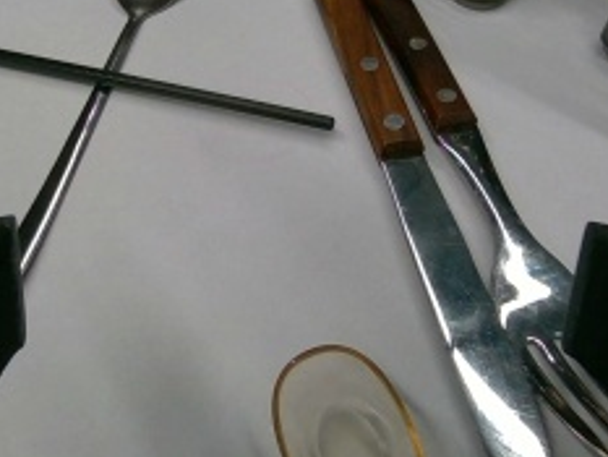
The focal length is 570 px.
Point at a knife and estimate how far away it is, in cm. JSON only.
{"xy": [486, 359], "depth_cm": 12.6}
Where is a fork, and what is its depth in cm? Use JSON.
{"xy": [533, 278], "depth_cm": 13.7}
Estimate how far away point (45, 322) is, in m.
0.148
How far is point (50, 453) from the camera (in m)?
0.126
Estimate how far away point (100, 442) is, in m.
0.126
